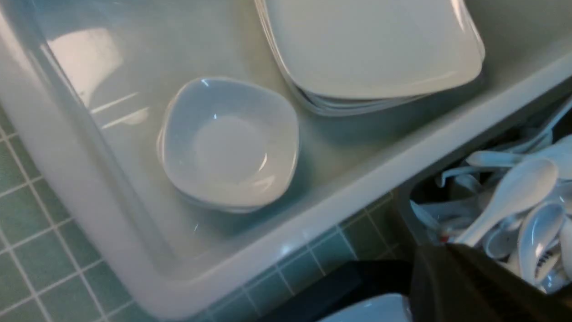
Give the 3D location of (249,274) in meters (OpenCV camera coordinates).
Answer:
(-0.024, 0.074, 0.268)

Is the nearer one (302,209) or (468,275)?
(468,275)

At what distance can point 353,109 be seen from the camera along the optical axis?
437 mm

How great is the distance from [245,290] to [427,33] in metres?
0.336

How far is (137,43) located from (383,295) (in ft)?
1.177

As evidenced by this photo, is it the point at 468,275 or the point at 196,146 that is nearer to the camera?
the point at 468,275

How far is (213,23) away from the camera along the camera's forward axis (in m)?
0.462

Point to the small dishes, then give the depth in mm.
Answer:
(229, 143), 421 mm

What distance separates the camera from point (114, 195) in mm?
274

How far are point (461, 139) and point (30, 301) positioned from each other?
38.7cm

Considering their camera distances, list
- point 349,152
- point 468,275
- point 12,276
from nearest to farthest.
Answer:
1. point 468,275
2. point 12,276
3. point 349,152

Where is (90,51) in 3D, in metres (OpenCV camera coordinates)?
(-0.196, -0.110, 0.422)

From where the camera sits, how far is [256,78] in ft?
1.504

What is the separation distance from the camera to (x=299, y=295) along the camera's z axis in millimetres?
396

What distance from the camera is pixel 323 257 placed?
1.408 feet

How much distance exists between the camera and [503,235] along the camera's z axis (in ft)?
1.306

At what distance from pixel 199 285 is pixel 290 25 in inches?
10.84

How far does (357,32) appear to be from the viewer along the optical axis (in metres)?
0.438
